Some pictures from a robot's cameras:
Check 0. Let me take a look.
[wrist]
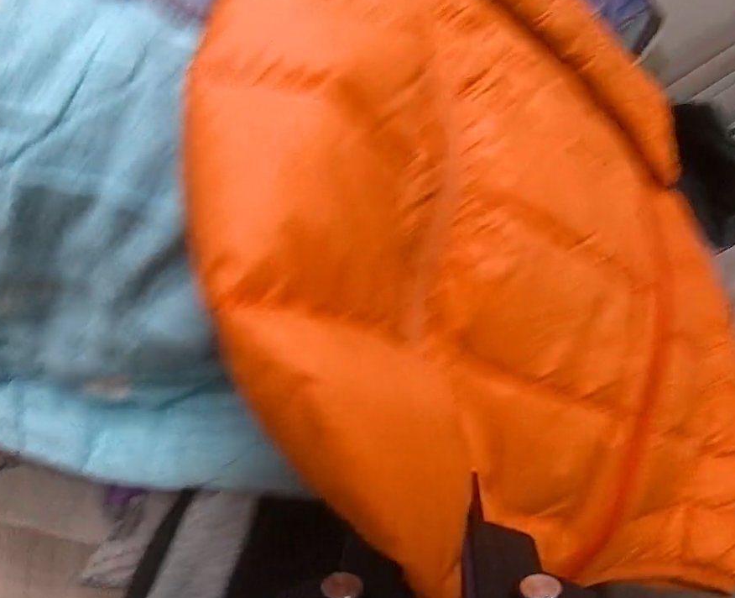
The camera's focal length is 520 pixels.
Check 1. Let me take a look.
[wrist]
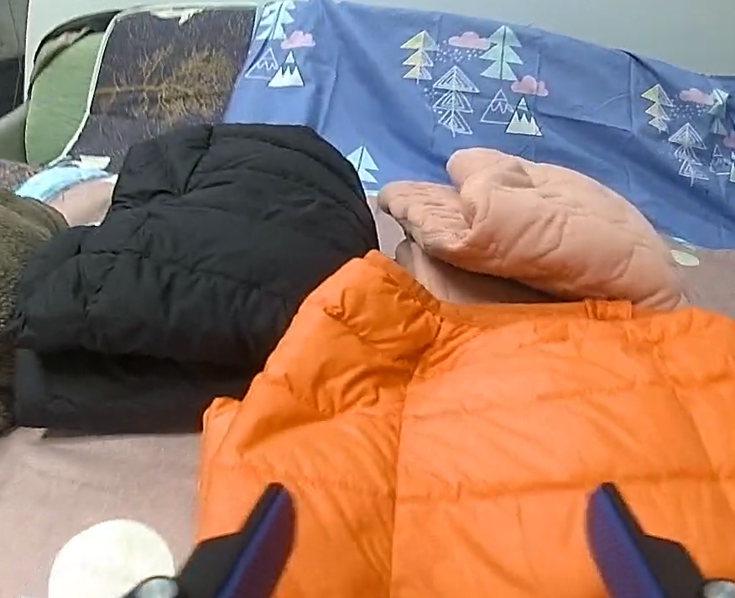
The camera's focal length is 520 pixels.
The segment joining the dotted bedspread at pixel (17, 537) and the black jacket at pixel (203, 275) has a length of eighteen centimetres.
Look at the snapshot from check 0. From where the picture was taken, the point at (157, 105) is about eleven centimetres away.
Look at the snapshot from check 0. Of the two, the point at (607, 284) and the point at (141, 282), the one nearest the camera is the point at (141, 282).
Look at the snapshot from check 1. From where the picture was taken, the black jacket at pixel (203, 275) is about twenty-seven centimetres away.
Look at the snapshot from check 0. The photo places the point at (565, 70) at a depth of twenty-nine centimetres.
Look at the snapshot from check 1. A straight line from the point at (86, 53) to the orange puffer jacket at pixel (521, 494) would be one hundred fifty-five centimetres long.
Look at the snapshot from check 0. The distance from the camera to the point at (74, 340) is fourteen centimetres.
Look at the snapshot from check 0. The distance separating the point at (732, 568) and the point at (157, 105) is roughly thirty-four centimetres.
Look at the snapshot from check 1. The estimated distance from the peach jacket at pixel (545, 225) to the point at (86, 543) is thirty-one centimetres.
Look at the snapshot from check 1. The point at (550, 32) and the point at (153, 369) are one hundred twenty-three centimetres apart.
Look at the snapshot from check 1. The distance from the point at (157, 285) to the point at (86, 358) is seven centimetres.
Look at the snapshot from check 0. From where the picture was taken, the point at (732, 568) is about twenty-one centimetres away.
